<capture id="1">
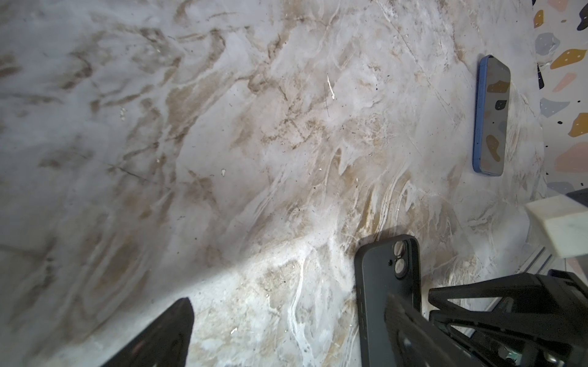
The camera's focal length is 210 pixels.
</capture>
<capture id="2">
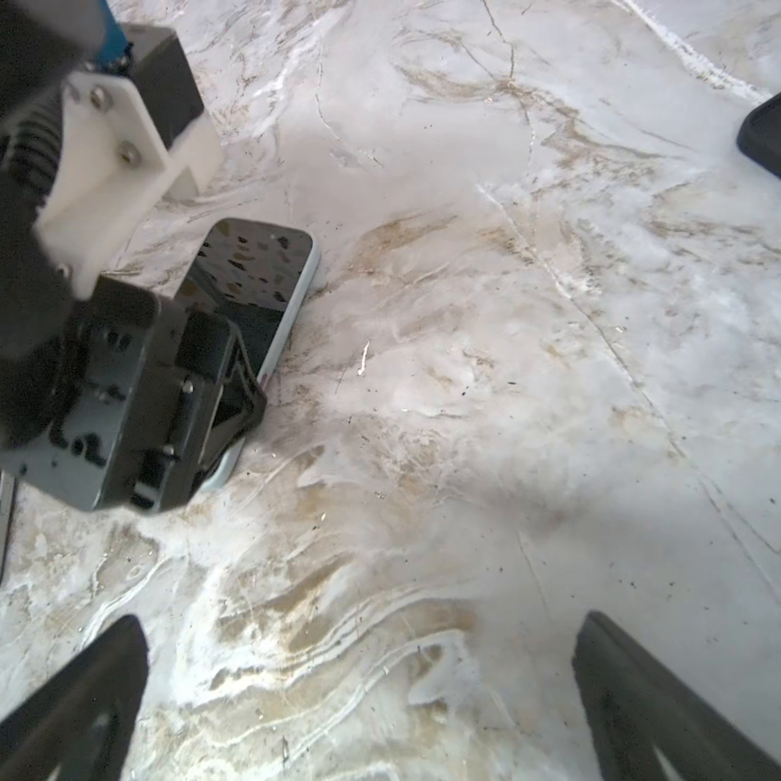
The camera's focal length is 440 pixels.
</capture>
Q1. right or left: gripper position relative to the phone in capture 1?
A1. Left

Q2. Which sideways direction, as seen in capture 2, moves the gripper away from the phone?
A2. Right

